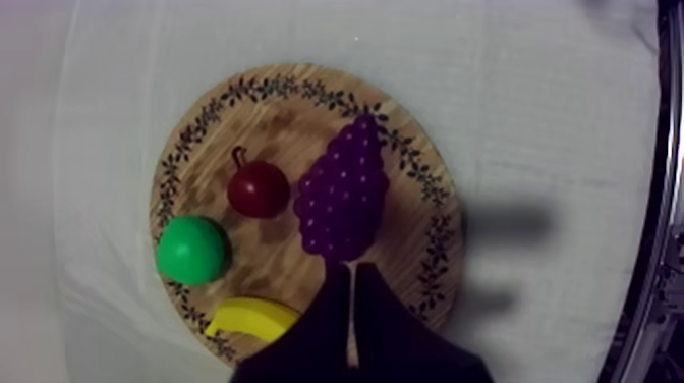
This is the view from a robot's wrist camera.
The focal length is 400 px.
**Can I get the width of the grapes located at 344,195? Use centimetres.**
about 9.7 cm

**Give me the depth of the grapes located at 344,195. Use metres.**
about 0.295 m

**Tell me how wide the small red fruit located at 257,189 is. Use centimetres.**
about 5.7 cm

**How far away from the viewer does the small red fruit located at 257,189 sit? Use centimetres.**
about 32.6 cm

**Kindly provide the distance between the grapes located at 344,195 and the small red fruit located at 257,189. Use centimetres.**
about 8.0 cm

